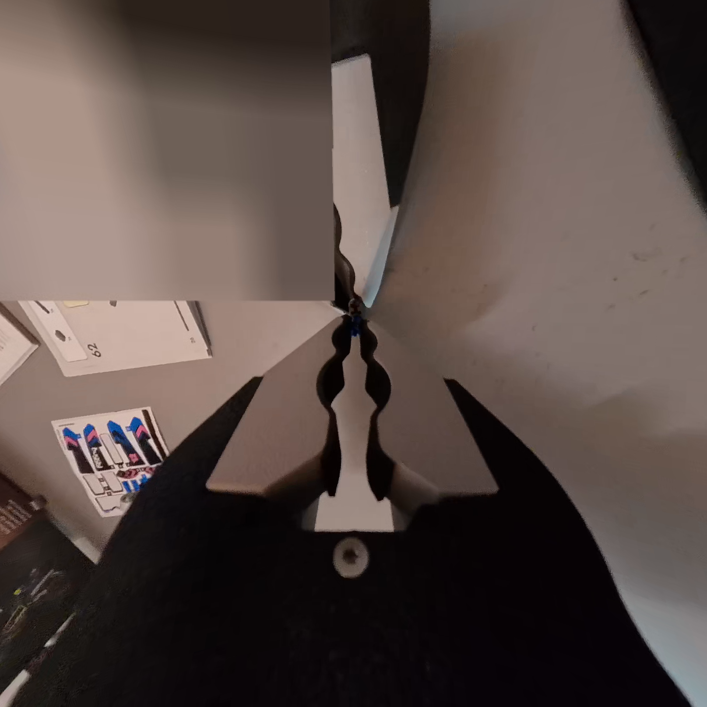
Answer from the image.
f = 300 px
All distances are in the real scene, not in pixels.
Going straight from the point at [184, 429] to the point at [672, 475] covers thirty-one centimetres.
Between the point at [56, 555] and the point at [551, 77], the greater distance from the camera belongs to the point at [56, 555].
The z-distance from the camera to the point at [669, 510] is eighteen centimetres.
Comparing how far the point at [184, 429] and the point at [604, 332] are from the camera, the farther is the point at [184, 429].
